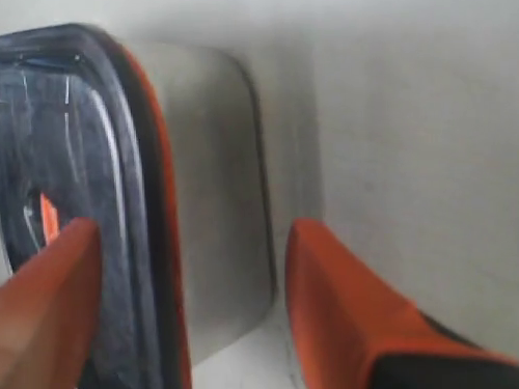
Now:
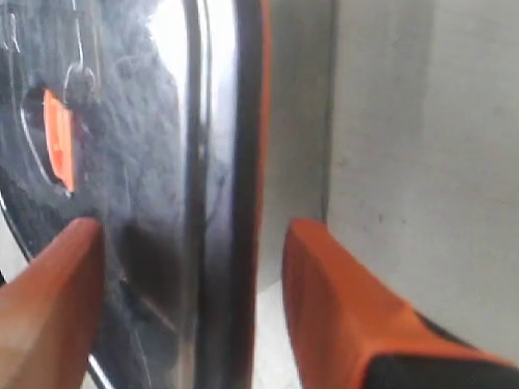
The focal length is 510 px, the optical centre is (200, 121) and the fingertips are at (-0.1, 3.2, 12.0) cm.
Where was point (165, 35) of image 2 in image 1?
[105, 158]
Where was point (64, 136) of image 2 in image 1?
[55, 228]
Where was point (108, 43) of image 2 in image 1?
[74, 161]
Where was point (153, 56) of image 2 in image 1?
[100, 171]
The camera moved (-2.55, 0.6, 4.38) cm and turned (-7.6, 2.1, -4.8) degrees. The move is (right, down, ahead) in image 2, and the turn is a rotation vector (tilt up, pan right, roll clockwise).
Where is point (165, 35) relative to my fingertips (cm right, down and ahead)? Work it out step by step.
Match in image 1: (105, 158)
Lens distortion: small
Without the rotation = (105, 158) rotated by (7.6, -2.1, 4.8) degrees = (86, 81)
Shift in x = 86 - 165 = -79 px
Pixels from centre = 86 - 200 = -114 px
Depth = (focal length × move right - pixels from centre × move ahead) / shift = (510 × (-2.55) - (-114) × 4.38) / (-79) = (-1300.5 - (-499.32)) / (-79) = -801.18 / (-79) = 10.1 cm
Right of the camera = (x - centre x) × depth / focal length = (165 - 200) × 10.1 / 510 = -0.7 cm
Down from the camera = (y - centre y) × depth / focal length = (35 - 121) × 10.1 / 510 = -1.7 cm
From the fingertips = (right, down, depth) - fingertips = (-0.7, -1.7, 10.1) - (-0.1, 3.2, 12.0) = (-0.6, -4.9, -1.9) cm
Between the fingers? no
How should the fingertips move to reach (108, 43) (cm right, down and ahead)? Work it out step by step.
Match in image 1: (74, 161)
Lens distortion: small
Without the rotation = (74, 161) rotated by (7.6, -2.1, 4.8) degrees = (54, 82)
Shift in x = 54 - 108 = -54 px
Pixels from centre = 54 - 200 = -146 px
Depth = (focal length × move right - pixels from centre × move ahead) / shift = (510 × (-2.55) - (-146) × 4.38) / (-54) = (-1300.5 - (-639.48)) / (-54) = -661.02 / (-54) = 12.2 cm
Right of the camera = (x - centre x) × depth / focal length = (108 - 200) × 12.2 / 510 = -2.2 cm
Down from the camera = (y - centre y) × depth / focal length = (43 - 121) × 12.2 / 510 = -1.9 cm
From the fingertips = (right, down, depth) - fingertips = (-2.2, -1.9, 12.2) - (-0.1, 3.2, 12.0) = (-2.1, -5.1, 0.2) cm
Between the fingers? no
